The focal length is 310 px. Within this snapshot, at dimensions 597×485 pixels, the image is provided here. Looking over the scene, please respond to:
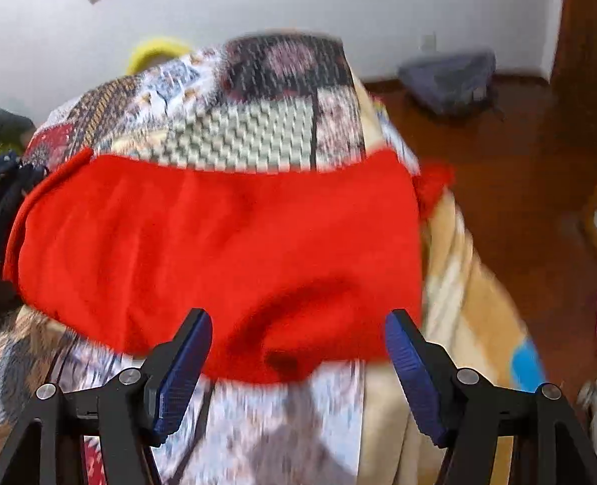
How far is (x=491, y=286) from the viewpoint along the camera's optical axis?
0.761ft

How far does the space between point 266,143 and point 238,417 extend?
0.362m

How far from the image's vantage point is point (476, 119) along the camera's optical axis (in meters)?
1.130

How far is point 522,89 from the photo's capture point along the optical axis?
4.073ft

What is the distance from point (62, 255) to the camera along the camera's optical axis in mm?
278

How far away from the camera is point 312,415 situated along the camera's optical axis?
0.159m

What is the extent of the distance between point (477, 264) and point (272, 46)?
540mm

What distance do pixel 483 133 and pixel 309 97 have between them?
3.268 feet

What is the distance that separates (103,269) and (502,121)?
4.986ft

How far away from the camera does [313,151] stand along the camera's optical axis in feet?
1.342

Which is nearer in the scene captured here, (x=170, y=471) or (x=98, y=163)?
(x=170, y=471)

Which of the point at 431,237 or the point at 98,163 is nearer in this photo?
the point at 431,237

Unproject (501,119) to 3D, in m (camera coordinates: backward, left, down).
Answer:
(-1.117, -0.938, -0.563)

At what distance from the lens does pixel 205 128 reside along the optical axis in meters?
0.450

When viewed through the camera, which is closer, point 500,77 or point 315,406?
point 315,406

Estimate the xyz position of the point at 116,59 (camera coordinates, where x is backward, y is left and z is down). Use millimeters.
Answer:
(-1025, 811, -816)

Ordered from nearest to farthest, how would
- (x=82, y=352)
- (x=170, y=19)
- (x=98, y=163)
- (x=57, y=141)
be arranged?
(x=82, y=352) → (x=98, y=163) → (x=57, y=141) → (x=170, y=19)

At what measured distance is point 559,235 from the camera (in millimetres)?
758

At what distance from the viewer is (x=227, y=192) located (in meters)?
0.300

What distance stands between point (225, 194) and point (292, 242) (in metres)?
0.126

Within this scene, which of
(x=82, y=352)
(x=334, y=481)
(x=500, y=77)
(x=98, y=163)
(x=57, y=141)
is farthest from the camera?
(x=500, y=77)

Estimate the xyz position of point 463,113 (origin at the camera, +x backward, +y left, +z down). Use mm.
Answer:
(-1094, -703, -543)

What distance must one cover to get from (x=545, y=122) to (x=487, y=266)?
3.235ft
